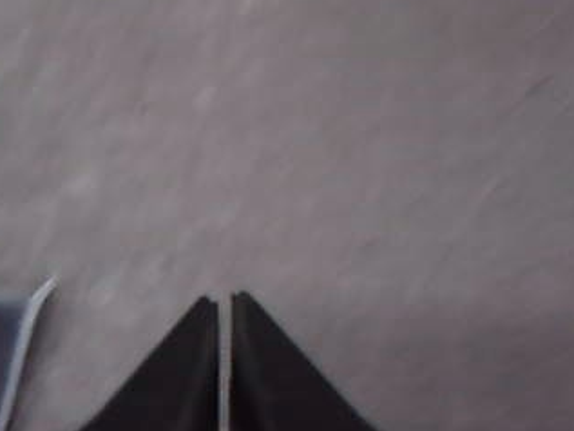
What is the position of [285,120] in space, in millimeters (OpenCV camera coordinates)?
(-1, -54, 460)

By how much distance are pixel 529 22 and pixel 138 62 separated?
23.8 cm

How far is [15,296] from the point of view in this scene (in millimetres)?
428

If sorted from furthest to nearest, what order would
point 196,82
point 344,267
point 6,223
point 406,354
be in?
point 196,82
point 6,223
point 344,267
point 406,354

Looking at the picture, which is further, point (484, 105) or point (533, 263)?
point (484, 105)

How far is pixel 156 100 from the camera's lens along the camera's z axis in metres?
0.49

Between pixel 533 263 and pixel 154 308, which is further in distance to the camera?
pixel 154 308

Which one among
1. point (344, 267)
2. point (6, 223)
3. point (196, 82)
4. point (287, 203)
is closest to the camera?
point (344, 267)

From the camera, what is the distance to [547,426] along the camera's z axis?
1.109 feet

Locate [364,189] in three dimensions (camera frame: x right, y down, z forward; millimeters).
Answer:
(39, -14, 422)

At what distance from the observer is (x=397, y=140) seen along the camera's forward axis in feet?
1.43

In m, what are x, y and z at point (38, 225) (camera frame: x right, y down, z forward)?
(-0.139, 0.006, 0.453)

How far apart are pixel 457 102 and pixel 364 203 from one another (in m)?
0.08

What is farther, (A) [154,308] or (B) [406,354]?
(A) [154,308]

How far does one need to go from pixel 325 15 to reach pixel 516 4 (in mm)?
112

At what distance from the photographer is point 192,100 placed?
0.49 metres

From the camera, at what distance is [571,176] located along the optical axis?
1.316ft

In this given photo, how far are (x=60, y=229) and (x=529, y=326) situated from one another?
0.805 ft

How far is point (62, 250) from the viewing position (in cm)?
43.9

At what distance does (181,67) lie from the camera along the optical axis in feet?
1.66

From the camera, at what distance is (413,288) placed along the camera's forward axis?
384 mm

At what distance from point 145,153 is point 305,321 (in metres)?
0.15

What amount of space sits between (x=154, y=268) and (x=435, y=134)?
0.528 feet
